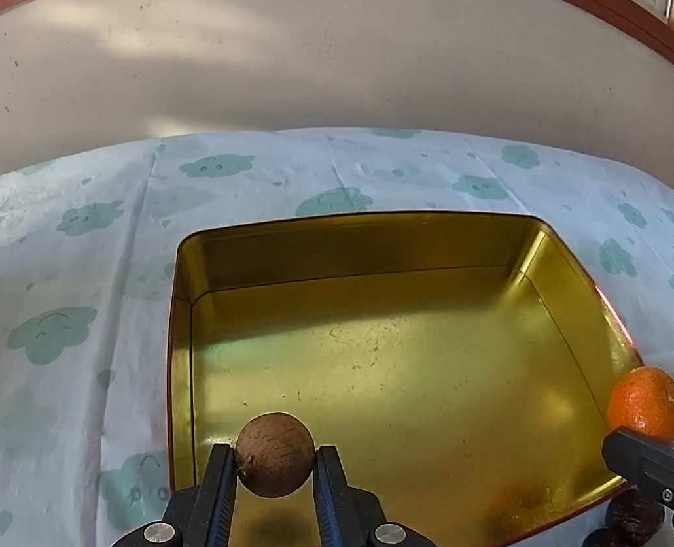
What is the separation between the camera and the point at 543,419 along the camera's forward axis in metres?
0.198

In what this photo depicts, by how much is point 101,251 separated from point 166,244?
0.053 meters

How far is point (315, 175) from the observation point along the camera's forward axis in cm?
35.2

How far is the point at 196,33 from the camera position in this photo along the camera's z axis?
424mm

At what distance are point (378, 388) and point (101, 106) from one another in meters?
0.514

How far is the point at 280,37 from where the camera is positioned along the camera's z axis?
0.451 m

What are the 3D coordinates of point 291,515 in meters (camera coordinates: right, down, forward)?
(-0.017, 0.104, 0.151)

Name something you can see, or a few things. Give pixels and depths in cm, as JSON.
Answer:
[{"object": "small brown round fruit", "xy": [274, 453], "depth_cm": 10.1}, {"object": "gold tin tray", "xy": [402, 249], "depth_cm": 24.7}]

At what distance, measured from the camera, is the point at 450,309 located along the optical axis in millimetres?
249

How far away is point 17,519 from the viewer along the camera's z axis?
0.123 meters

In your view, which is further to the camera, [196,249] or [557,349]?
[557,349]

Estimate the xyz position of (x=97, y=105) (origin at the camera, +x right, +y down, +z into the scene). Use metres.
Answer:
(-0.311, -0.250, 0.451)

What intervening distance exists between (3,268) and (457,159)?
441mm

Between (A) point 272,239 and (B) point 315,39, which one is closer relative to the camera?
(A) point 272,239

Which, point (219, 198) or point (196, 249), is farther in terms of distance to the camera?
point (219, 198)

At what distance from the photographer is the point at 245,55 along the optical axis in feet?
1.507

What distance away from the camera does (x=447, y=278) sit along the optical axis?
10.54 inches

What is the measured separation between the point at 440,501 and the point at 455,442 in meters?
0.033
